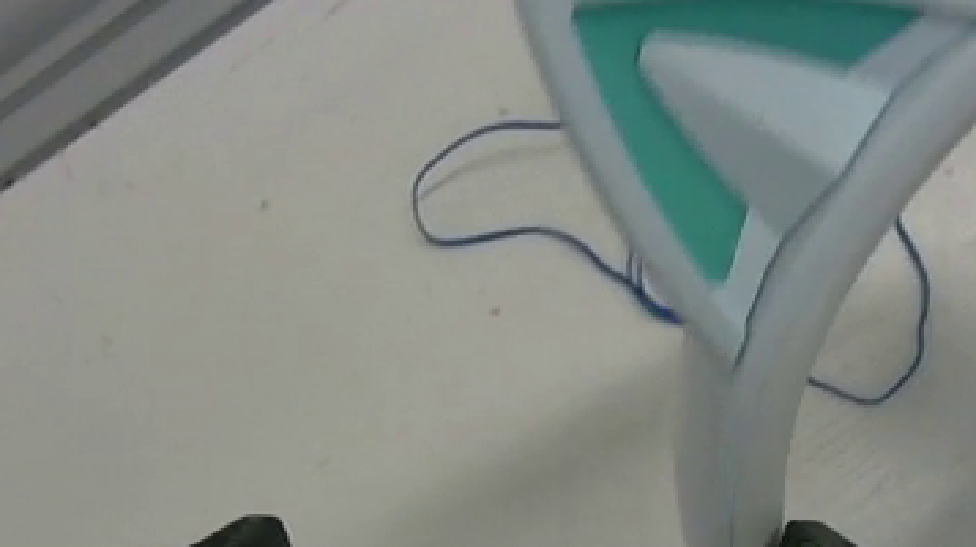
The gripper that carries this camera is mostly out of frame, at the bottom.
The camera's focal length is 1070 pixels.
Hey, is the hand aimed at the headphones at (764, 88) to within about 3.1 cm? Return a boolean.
false

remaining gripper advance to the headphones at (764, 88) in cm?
roughly 2.0 cm

